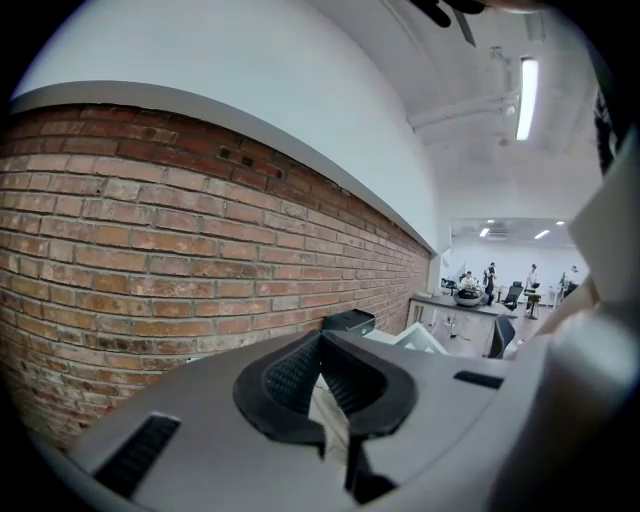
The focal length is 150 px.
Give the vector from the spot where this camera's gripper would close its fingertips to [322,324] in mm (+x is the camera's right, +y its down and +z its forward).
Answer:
(2, 273, 571)

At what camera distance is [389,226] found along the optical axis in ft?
3.68

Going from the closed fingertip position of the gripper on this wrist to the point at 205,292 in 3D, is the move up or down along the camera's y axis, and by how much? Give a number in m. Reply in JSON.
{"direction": "down", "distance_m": 0.051}

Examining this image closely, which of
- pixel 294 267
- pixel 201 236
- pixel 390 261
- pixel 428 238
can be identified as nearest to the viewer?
pixel 201 236

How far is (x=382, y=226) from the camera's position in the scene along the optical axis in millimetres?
1044

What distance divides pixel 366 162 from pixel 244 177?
1.781ft

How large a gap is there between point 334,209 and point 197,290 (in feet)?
2.06

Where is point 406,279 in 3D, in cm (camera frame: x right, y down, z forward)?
(93.4, 25.4, 149.8)

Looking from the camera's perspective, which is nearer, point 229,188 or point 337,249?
point 229,188

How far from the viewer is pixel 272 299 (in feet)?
1.68

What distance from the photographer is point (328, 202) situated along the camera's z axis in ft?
2.21

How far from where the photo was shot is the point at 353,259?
2.685 ft

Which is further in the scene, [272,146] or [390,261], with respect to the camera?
[390,261]

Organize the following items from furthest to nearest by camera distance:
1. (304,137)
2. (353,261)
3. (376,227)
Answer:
(376,227) → (353,261) → (304,137)

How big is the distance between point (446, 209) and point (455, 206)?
0.20 meters

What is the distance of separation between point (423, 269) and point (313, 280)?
2221 millimetres

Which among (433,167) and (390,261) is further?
(433,167)

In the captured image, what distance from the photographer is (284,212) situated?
529 mm

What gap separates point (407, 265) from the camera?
149.0cm

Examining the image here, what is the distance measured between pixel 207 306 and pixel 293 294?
0.30 m

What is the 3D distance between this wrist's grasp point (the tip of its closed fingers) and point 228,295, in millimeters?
423

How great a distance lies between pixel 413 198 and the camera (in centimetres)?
116.4

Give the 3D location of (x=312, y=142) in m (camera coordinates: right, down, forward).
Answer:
(-0.025, -0.367, 0.418)

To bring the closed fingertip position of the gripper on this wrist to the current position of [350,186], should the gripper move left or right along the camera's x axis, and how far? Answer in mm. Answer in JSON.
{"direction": "right", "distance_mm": 130}

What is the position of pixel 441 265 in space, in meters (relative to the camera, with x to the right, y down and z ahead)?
(2.322, 0.180, 2.439)

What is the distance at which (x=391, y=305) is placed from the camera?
4.100ft

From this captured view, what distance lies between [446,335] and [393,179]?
114.17 inches
